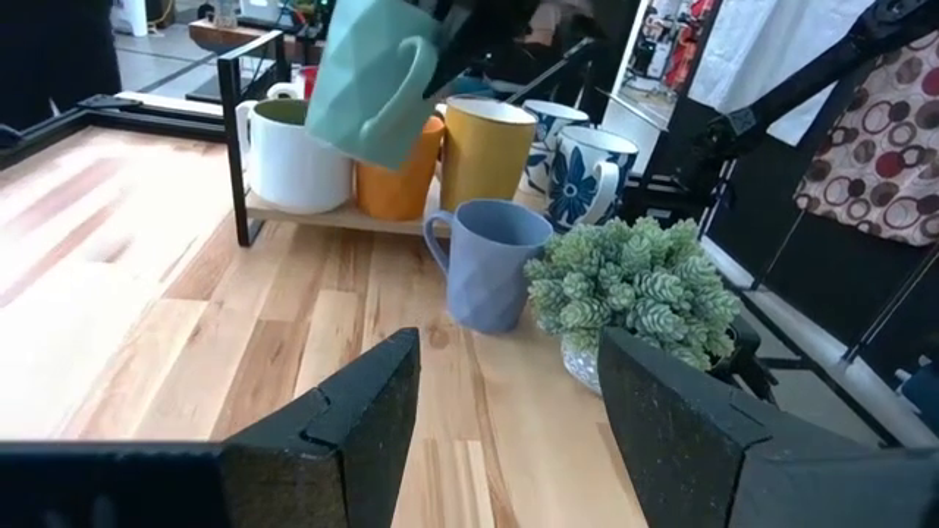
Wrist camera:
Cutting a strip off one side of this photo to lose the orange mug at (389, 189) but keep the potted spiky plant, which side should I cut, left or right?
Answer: Left.
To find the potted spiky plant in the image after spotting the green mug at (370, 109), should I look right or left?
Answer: Right.
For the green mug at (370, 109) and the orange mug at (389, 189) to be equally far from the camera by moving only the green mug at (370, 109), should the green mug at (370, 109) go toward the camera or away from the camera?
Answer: Away from the camera.
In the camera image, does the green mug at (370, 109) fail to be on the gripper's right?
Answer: Yes.
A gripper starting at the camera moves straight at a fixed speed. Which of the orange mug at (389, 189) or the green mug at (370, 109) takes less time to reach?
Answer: The green mug.
